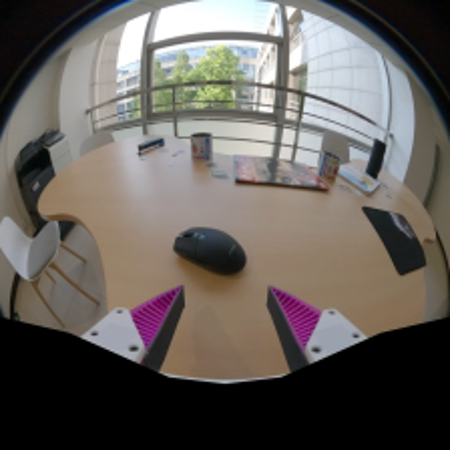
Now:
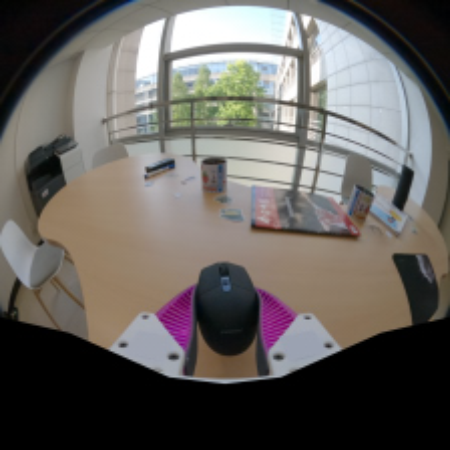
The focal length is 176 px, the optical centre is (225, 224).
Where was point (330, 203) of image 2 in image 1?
[303, 168]
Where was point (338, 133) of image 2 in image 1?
[317, 113]
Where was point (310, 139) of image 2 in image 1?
[288, 119]
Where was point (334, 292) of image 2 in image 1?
[307, 225]
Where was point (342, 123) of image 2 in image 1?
[321, 104]
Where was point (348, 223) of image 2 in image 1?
[318, 181]
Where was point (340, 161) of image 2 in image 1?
[318, 139]
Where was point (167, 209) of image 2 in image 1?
[164, 175]
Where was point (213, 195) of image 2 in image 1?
[202, 162]
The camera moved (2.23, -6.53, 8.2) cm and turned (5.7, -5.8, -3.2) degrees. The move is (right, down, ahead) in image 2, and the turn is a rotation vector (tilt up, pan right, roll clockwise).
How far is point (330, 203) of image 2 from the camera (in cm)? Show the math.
Match in image 1: (303, 168)
Lens distortion: too large to triangulate
Depth by eye ≈ 45.2 cm
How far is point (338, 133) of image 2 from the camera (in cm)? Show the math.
Match in image 1: (317, 113)
Lens distortion: too large to triangulate
Depth by eye ≈ 129.2 cm
